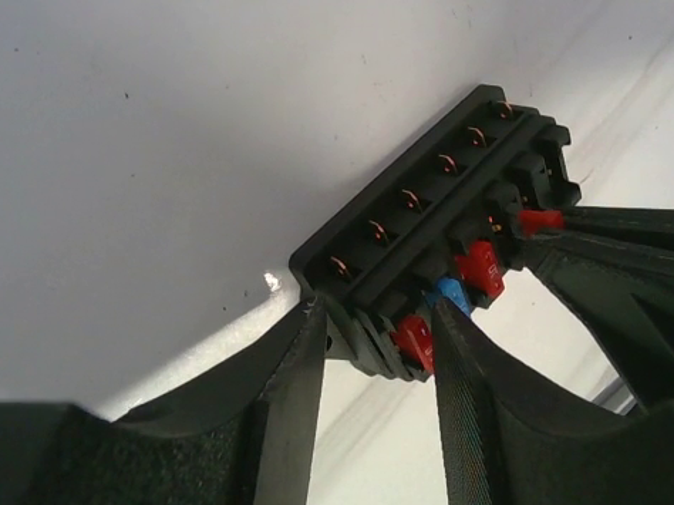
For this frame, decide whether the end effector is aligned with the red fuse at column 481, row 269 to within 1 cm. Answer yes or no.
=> no
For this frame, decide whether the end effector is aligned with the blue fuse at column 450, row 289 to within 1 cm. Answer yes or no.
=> no
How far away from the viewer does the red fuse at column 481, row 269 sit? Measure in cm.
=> ~15.6 cm
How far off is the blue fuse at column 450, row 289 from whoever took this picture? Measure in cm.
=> ~14.8 cm
